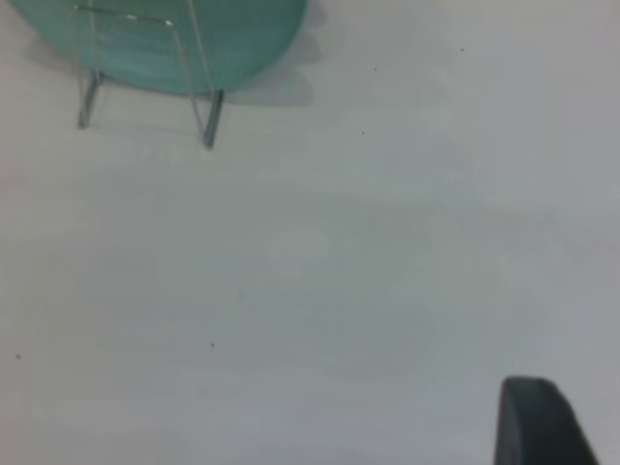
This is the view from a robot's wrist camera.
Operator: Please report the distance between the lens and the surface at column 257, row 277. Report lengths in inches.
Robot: 18.6
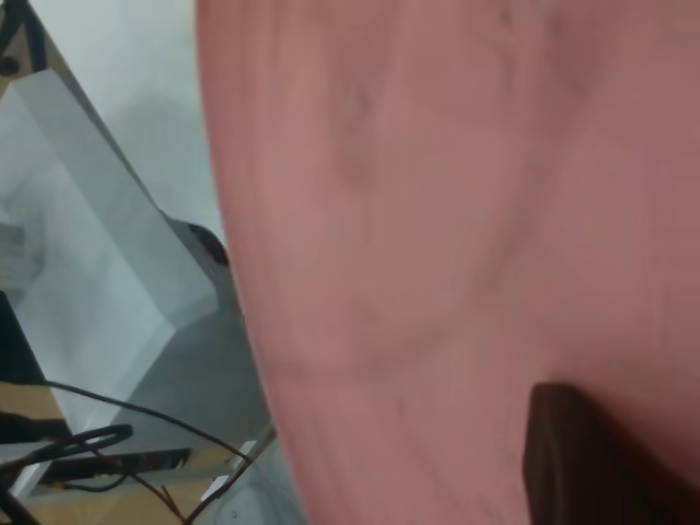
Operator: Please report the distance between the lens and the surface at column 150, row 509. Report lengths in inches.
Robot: 52.7
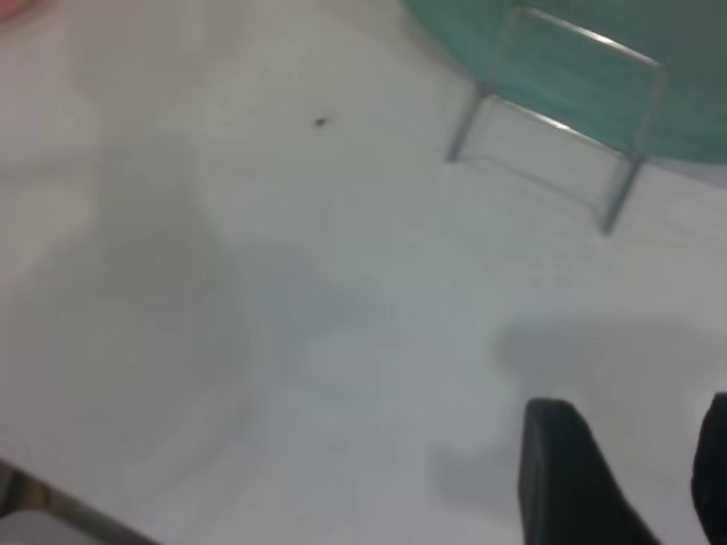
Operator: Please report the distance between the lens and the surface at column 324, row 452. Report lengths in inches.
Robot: 14.1
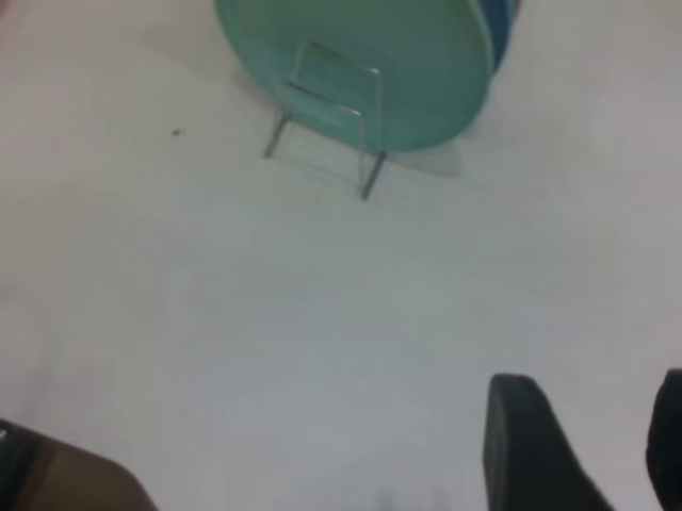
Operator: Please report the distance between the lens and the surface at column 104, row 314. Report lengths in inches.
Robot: 18.1
